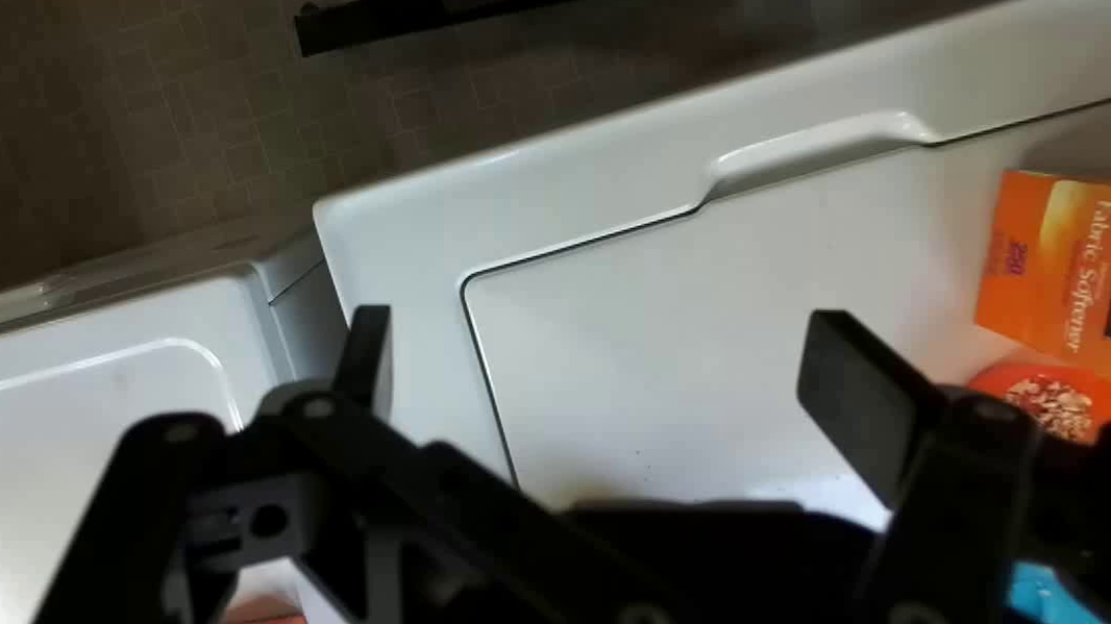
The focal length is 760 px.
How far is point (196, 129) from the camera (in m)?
1.495
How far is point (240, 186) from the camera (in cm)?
150.7
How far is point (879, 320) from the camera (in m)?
0.528
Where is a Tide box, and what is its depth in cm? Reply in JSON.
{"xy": [1043, 304], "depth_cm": 46.1}
